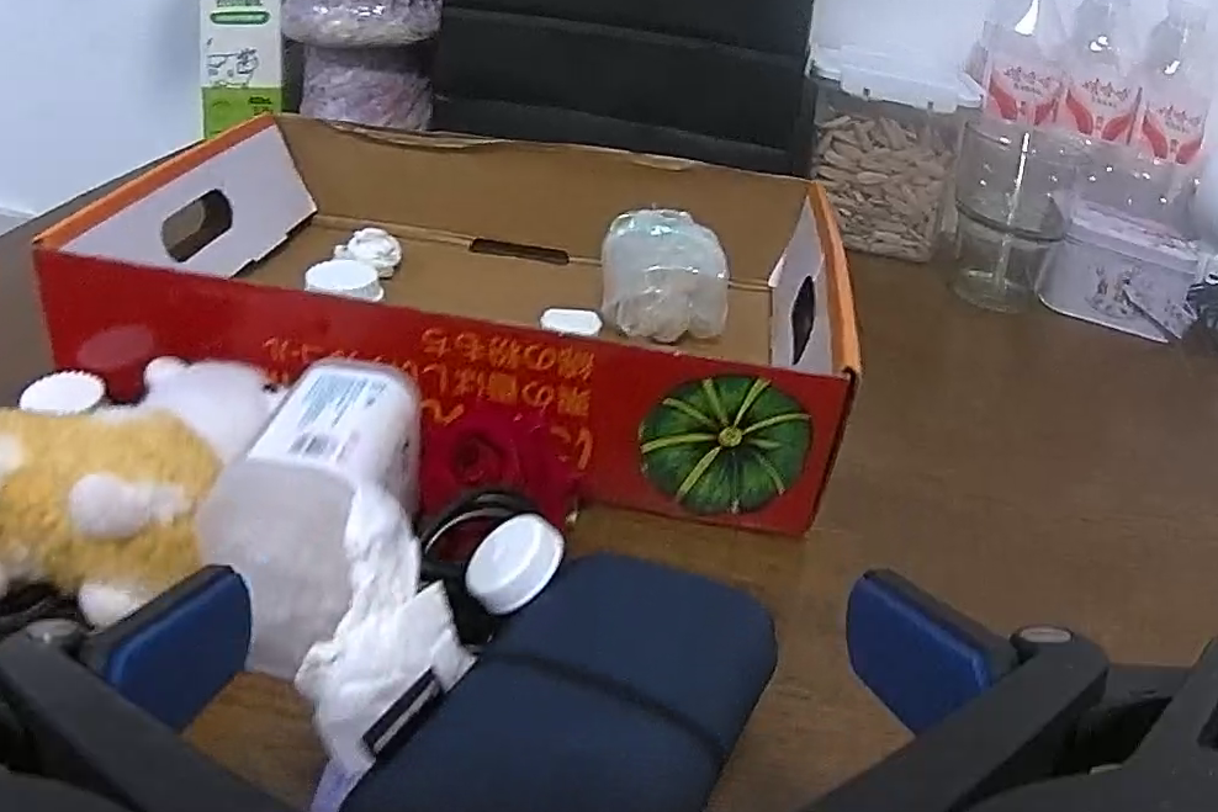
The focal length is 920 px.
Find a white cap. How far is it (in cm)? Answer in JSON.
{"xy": [514, 561], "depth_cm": 26.3}
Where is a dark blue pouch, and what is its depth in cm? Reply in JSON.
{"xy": [613, 688], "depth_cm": 21.4}
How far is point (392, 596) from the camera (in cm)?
23.0
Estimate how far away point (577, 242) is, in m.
0.54
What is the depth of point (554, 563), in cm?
26.5
